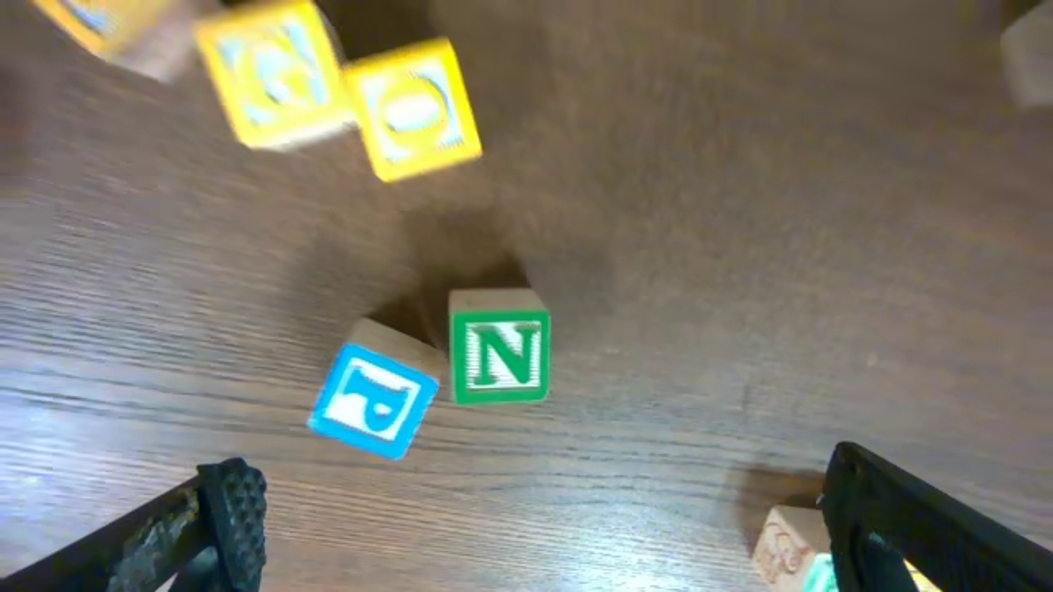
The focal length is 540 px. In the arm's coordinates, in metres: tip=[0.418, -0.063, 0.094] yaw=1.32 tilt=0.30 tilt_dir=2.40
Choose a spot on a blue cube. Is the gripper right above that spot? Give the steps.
Blue cube: at (374, 403)
Going straight down, the gripper lands at: (490, 362)
Offset right in the image: about -0.035 m
Offset up in the image: about -0.012 m
Image right, in the arm's axes = (cos(yaw), sin(yaw)) = (cos(1.32), sin(1.32)) = (0.248, 0.969)
Image up, in the arm's axes = (-sin(yaw), cos(yaw)) = (-0.969, 0.248)
Move = offset right * image right + offset up * image up = -0.035 * (0.248, 0.969) + (-0.012) * (-0.969, 0.248) = (0.003, -0.037) m
New position = tip + move = (0.418, -0.063) + (0.003, -0.037) = (0.421, -0.100) m
Distance to move = sqrt(0.003^2 + (-0.037)^2) = 0.037 m
Lined up (within 0.02 m)? 0.037 >= 0.02, so no
